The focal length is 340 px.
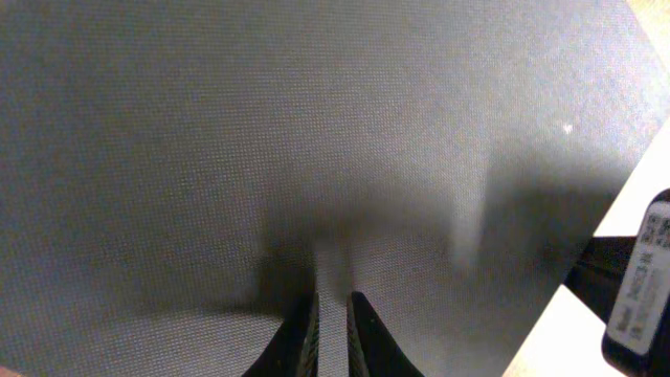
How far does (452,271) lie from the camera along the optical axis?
0.374 ft

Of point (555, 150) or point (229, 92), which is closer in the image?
point (229, 92)

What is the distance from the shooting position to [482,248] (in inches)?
4.63

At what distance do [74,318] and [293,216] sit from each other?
0.055 meters

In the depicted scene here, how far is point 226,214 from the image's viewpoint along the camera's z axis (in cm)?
8.6

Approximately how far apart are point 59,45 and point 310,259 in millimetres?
75

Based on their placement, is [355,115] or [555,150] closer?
[355,115]

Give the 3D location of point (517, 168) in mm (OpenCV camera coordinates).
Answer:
(64, -7, 120)

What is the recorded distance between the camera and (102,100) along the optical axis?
0.243 feet

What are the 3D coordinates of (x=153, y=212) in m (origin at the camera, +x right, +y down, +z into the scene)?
(-0.043, 0.005, 0.080)

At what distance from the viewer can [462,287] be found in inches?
4.58

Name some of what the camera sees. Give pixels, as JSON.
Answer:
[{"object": "white printed label", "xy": [640, 283]}]

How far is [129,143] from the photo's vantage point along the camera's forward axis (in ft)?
0.252

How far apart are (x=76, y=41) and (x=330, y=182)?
6.6cm

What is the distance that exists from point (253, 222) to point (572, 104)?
0.405 feet

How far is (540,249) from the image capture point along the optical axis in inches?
5.03

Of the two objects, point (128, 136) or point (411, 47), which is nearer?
point (128, 136)

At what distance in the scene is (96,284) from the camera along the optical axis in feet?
0.253
